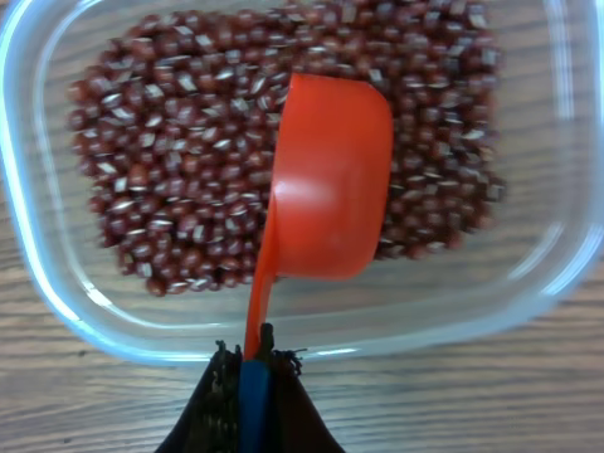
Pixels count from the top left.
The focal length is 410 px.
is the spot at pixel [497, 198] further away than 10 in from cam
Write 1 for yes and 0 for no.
0
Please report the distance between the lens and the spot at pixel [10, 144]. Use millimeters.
172 mm
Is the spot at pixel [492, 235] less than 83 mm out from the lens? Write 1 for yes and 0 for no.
0
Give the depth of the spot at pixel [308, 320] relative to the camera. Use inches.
7 in
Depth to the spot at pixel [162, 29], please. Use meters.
0.12 m
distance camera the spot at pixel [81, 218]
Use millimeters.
181 mm
